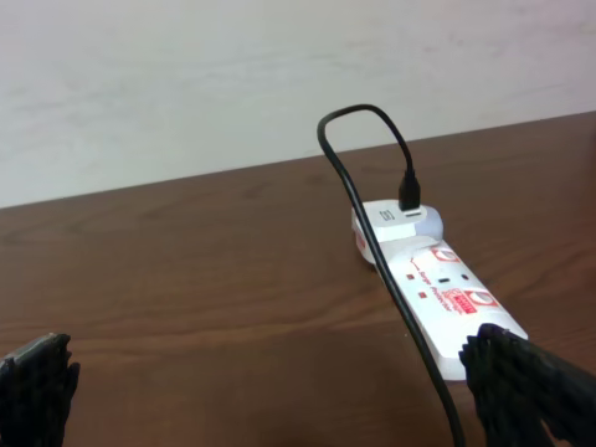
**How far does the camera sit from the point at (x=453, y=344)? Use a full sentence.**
The range from the camera to the point at (x=453, y=344) is 274 millimetres.

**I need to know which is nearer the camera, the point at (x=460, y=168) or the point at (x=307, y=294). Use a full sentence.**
Between the point at (x=460, y=168) and the point at (x=307, y=294), the lens is nearest to the point at (x=307, y=294).

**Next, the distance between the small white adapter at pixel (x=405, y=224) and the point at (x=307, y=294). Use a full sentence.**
Between the small white adapter at pixel (x=405, y=224) and the point at (x=307, y=294), the distance is 103 millimetres.

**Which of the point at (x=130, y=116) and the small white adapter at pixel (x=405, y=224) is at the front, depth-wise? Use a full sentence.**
In this photo, of the point at (x=130, y=116) and the small white adapter at pixel (x=405, y=224), the one closer to the camera is the small white adapter at pixel (x=405, y=224).

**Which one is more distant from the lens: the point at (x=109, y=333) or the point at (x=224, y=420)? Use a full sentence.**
Comparing how far the point at (x=109, y=333) and the point at (x=224, y=420) are from the camera, the farther is the point at (x=109, y=333).

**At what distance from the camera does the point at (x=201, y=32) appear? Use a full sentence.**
The scene depth at the point at (x=201, y=32) is 517 millimetres.

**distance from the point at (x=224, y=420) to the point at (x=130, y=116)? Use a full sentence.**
A string stretched from the point at (x=224, y=420) to the point at (x=130, y=116) would measure 447 millimetres.

